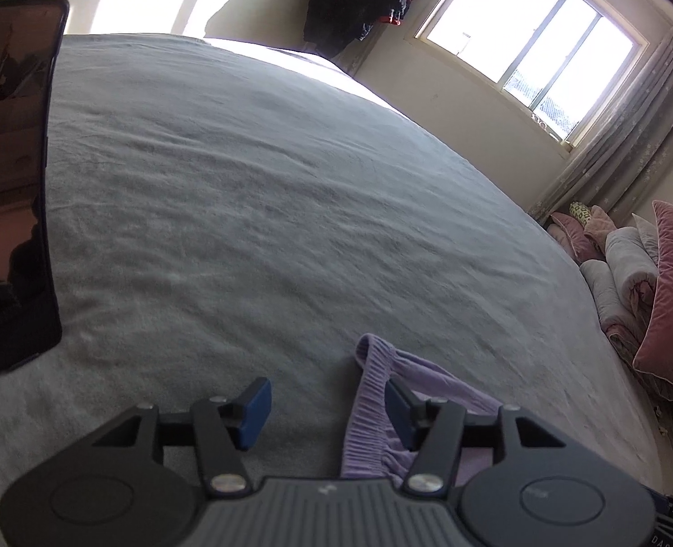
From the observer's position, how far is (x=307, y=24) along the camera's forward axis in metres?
1.698

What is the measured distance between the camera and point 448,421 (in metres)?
0.084

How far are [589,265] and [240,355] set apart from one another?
149.0 cm

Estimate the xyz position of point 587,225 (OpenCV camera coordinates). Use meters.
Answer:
(1.397, -0.303, 1.491)

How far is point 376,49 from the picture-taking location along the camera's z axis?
209.0 cm

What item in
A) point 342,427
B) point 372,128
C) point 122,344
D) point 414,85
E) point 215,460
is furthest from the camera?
point 414,85

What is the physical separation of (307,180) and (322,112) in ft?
1.234

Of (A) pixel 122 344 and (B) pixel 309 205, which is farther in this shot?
(B) pixel 309 205

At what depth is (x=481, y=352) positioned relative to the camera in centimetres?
30.4

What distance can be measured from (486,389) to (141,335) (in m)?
0.271

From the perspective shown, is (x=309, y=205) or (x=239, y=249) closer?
(x=239, y=249)

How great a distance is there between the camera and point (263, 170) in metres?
0.331

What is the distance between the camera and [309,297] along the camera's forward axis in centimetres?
23.3

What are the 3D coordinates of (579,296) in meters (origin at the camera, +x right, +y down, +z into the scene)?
(0.743, 0.049, 0.837)

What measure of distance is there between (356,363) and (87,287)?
172mm

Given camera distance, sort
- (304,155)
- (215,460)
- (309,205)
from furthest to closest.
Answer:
(304,155) > (309,205) > (215,460)

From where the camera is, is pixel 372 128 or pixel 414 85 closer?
pixel 372 128

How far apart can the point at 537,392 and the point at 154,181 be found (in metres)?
0.433

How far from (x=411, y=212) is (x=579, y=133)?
239.6 centimetres

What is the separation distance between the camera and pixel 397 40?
2.011 metres

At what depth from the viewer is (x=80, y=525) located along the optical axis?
0.033m

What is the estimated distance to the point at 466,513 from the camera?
4.6 cm

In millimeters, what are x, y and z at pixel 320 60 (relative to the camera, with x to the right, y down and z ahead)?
(-61, -933, 1260)
